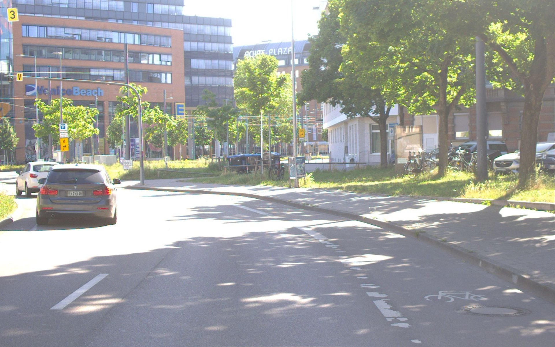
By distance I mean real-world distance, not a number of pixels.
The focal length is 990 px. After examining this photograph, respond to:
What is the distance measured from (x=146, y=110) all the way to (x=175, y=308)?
56072 mm

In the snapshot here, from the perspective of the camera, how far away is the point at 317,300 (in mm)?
10406

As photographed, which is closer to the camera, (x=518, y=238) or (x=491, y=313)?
(x=491, y=313)

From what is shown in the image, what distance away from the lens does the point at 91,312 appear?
9507 millimetres

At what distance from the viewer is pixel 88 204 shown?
21.6 m

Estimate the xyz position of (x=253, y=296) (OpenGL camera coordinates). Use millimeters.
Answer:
(-241, -1353, -10654)

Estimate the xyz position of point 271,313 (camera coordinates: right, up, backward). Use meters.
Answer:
(-0.04, -1.38, -9.60)

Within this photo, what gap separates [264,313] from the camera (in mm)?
9662

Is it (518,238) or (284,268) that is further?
(518,238)

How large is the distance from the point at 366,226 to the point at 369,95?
29.0m

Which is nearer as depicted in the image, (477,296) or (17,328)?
(17,328)

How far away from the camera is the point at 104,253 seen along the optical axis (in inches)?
601

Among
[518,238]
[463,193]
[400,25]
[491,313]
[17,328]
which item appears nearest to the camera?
[17,328]

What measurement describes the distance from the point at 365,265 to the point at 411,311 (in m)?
4.03

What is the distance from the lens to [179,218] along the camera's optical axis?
80.8ft

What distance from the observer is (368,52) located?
125ft

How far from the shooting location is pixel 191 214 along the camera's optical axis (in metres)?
26.1

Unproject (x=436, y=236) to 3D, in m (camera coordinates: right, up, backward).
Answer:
(2.87, -1.19, -17.67)

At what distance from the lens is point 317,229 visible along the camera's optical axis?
67.3 feet

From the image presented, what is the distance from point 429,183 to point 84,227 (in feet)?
52.4

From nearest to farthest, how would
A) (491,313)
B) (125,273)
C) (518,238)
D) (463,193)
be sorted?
(491,313)
(125,273)
(518,238)
(463,193)

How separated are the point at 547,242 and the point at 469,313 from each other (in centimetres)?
572

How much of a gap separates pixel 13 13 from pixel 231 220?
33.2 feet
